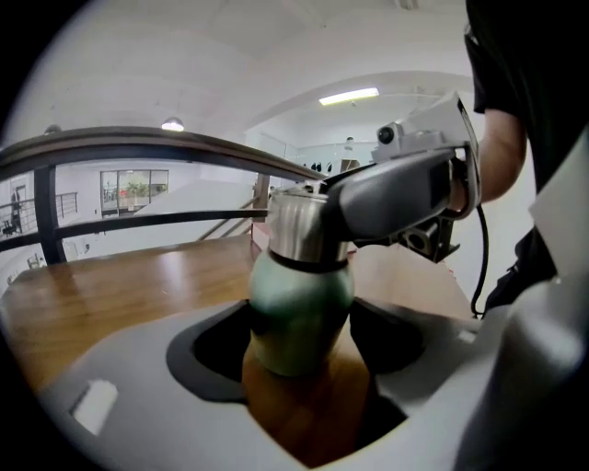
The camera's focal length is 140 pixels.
true distance the travel cup @ (299,293) to the spot at pixel (304,317): 0.7 inches
the spot at pixel (282,124) minus the spot at pixel (408,279) depth: 117.1 inches
the travel cup @ (299,293) camera distance: 3.1 inches
depth of the spot at pixel (212,278): 7.5 inches
the spot at pixel (220,143) distance to camera: 13.2 inches
